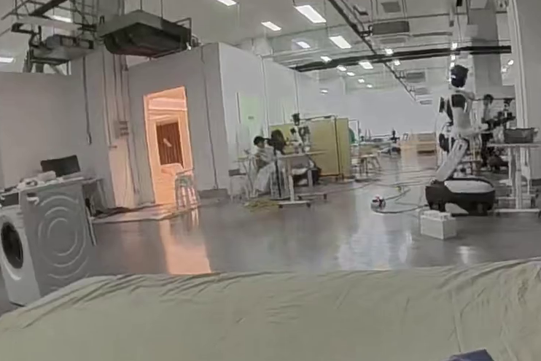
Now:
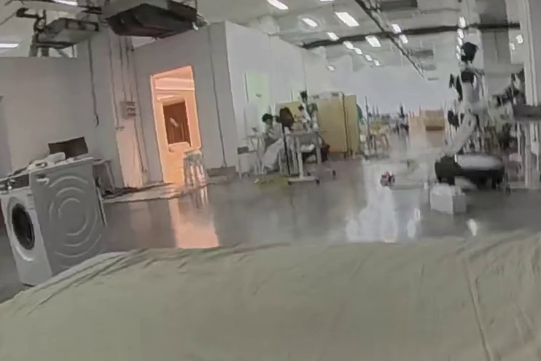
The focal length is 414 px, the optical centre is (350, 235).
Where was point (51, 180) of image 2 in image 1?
[41, 199]
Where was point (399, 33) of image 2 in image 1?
[391, 56]
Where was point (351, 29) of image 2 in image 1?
[343, 52]
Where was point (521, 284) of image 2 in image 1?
[507, 317]
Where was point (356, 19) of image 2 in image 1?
[349, 42]
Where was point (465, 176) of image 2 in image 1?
[456, 202]
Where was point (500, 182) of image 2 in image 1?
[491, 207]
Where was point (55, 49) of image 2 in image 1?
[49, 66]
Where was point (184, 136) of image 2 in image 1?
[177, 156]
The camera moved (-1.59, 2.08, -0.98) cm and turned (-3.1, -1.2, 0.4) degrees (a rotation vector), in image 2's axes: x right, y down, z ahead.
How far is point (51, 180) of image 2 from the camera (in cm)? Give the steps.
Match in image 1: (41, 199)
Lens distortion: too large to triangulate
Depth by eye ≈ 227.6 cm
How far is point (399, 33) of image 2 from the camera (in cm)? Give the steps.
Match in image 1: (391, 56)
Lens distortion: too large to triangulate
Depth by eye ≈ 706.4 cm
